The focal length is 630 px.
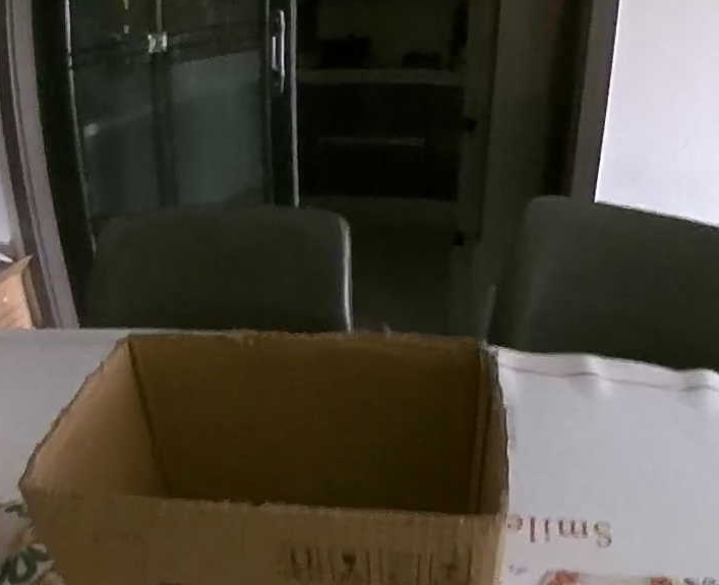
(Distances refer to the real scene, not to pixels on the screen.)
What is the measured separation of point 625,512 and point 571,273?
421 mm

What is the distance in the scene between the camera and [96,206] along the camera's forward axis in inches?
69.69

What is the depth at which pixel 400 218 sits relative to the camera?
330.3 centimetres

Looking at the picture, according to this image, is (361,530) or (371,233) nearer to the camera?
(361,530)

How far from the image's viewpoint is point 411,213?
11.062ft

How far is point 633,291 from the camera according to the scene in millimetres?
766

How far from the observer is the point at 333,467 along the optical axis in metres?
0.41

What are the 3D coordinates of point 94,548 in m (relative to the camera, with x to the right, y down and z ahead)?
(-0.134, 0.115, 0.269)

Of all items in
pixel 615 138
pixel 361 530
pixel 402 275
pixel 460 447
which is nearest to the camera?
pixel 361 530

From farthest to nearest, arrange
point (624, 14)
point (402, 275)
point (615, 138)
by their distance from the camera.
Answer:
point (402, 275)
point (615, 138)
point (624, 14)

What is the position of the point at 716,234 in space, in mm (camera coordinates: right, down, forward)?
(461, -101, 738)

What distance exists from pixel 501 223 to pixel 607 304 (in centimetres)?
92.4

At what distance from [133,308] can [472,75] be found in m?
1.12

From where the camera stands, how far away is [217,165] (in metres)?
1.65

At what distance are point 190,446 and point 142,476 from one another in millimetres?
40

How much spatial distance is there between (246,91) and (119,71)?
1.279 feet

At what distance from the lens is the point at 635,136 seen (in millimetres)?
1285

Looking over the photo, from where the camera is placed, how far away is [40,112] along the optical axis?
1.63 meters

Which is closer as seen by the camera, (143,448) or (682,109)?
(143,448)

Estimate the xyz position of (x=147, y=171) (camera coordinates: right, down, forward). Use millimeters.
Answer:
(-596, -366, 1695)

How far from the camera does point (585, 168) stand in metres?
1.34

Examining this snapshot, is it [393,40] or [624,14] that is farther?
[393,40]

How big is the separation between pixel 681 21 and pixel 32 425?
1.37m
